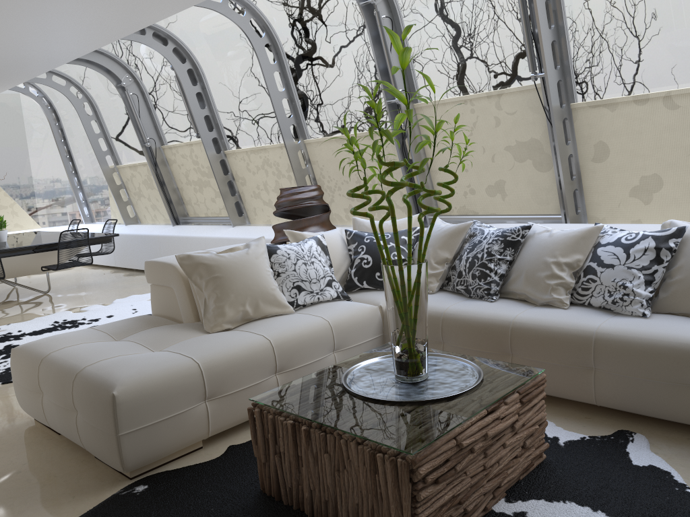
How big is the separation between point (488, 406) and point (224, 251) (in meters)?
2.11

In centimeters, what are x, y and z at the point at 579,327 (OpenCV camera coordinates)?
(121, 36, 308)

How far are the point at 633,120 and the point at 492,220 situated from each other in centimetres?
149

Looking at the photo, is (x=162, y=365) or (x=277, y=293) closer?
(x=162, y=365)

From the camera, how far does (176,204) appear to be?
29.6 ft

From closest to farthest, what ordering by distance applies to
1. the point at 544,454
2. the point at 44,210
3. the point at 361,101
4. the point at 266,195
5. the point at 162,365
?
the point at 544,454
the point at 162,365
the point at 361,101
the point at 266,195
the point at 44,210

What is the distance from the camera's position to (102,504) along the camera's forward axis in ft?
8.44

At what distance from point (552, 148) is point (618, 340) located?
7.39ft

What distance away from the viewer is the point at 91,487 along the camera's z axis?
274 centimetres

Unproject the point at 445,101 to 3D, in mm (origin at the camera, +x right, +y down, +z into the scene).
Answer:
(895, -1408, 5348)

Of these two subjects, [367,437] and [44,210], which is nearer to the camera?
[367,437]

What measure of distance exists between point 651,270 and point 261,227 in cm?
526

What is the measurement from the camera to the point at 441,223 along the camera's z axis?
14.4 feet

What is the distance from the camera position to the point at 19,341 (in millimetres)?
5563

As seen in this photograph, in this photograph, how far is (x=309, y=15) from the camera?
19.5 ft

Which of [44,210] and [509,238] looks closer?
[509,238]

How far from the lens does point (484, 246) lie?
12.5 feet

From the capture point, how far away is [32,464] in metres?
3.03

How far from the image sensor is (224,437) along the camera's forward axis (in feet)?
10.4

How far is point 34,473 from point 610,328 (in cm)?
293

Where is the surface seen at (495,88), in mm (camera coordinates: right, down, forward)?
(1278, -1444, 5072)

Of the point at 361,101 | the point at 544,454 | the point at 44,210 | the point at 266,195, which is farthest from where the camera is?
the point at 44,210

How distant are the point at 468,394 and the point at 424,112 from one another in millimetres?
3690
